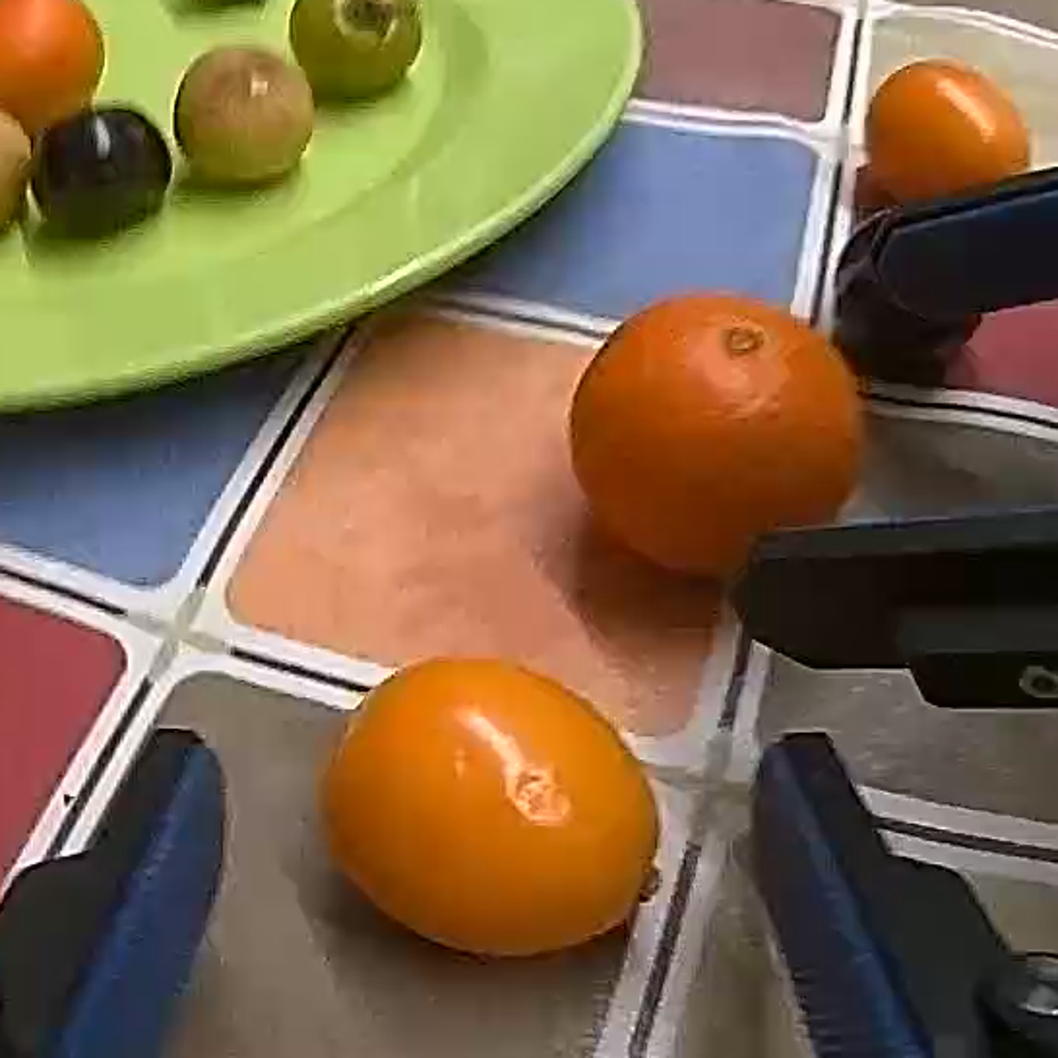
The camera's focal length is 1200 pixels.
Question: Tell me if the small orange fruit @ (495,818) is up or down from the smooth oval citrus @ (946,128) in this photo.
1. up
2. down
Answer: 2

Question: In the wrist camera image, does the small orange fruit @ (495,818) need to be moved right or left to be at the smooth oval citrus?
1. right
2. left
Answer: 1

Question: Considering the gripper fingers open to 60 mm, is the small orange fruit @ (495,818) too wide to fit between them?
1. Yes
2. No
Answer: 2

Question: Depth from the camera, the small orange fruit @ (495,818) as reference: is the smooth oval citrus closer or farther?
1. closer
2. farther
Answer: 2

